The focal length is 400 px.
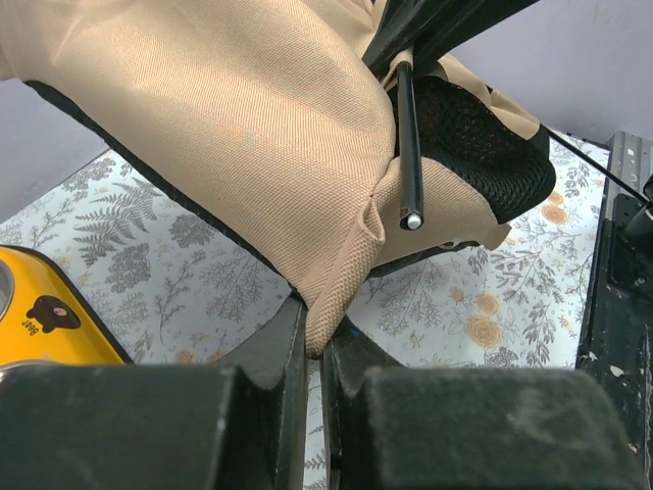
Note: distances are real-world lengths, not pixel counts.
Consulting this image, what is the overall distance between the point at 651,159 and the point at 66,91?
904 millimetres

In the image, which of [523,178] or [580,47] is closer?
[523,178]

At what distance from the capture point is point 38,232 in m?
0.51

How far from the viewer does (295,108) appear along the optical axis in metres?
0.14

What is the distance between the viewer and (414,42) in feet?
0.56

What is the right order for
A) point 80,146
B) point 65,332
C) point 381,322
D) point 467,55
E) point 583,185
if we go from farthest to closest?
point 467,55 → point 583,185 → point 80,146 → point 381,322 → point 65,332

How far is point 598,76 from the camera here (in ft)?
2.33

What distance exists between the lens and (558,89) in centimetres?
75.1

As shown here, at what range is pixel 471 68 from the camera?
2.612 feet

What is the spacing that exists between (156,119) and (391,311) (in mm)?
384

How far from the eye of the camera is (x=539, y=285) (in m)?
0.53

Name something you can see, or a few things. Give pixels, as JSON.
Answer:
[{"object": "black mesh panel", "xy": [480, 143]}]

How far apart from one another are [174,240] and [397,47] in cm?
42.0

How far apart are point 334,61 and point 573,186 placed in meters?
0.67

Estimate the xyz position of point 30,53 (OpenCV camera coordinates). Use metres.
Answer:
(-0.153, -0.104, 0.210)

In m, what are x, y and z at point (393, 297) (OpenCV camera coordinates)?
(0.093, 0.060, 0.496)

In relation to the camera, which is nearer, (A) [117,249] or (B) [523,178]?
(B) [523,178]

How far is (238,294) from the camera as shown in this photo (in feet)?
1.58
